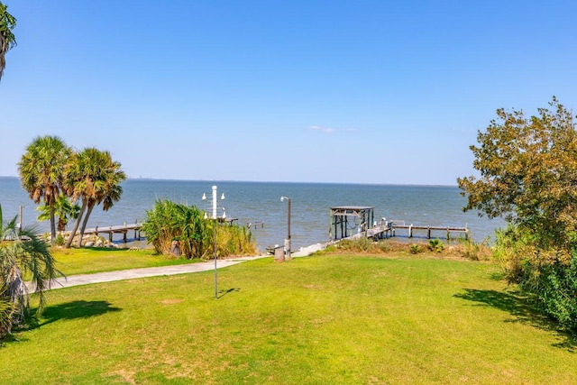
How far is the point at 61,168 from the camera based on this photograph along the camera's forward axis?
97.2ft

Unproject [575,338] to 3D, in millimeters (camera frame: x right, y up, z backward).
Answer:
(7926, -4031, -11633)

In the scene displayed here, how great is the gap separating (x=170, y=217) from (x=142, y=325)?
51.2 feet

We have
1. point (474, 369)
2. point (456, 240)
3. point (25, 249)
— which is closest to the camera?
point (474, 369)

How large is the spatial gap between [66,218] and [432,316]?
109 ft

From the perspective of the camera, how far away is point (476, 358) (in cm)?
1018

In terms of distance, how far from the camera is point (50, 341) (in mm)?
10922

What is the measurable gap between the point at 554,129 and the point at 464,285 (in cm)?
828

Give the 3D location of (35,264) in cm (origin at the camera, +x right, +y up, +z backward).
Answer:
(-684, -195, -1141)

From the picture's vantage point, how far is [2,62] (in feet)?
37.7

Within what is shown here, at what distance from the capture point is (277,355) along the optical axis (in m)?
10.2

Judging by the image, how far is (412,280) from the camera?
62.7 ft

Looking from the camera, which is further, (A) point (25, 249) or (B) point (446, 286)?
(B) point (446, 286)

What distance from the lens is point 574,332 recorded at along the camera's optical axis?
1184cm

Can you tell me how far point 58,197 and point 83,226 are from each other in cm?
297

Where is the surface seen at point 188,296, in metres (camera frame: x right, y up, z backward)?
(-3.75, -3.91, -15.88)

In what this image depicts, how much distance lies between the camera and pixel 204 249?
27516 mm

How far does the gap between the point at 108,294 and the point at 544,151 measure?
1567 cm

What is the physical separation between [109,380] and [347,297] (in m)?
9.45

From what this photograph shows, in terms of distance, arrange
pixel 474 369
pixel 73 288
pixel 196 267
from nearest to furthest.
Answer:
pixel 474 369
pixel 73 288
pixel 196 267

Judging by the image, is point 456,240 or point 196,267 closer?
point 196,267

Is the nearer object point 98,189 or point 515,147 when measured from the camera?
point 515,147

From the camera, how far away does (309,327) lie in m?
12.3
